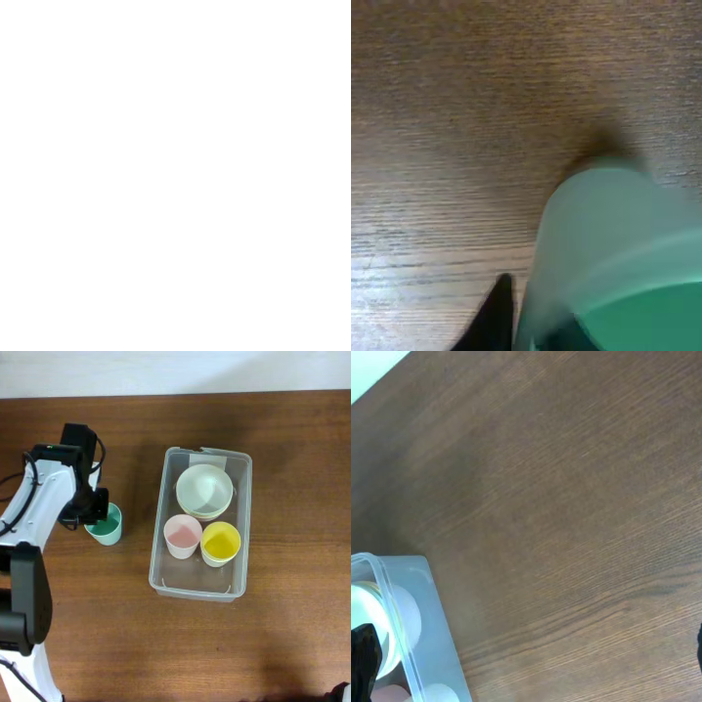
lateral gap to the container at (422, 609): 0.129 metres to the left
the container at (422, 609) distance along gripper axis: 0.224 metres
